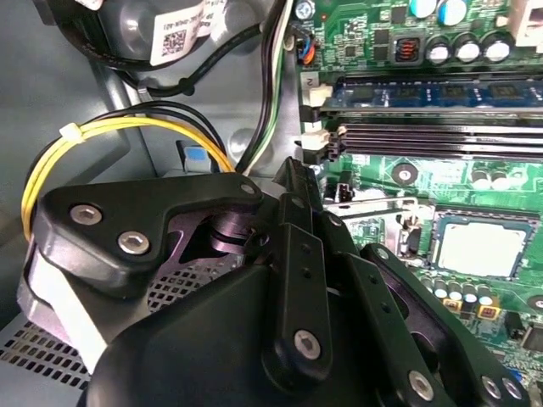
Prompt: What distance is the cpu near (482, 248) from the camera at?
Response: 162 millimetres

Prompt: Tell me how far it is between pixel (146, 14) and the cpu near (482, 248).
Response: 202 millimetres

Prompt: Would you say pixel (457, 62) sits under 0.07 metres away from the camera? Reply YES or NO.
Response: NO

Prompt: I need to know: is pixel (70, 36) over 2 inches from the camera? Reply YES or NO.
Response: YES

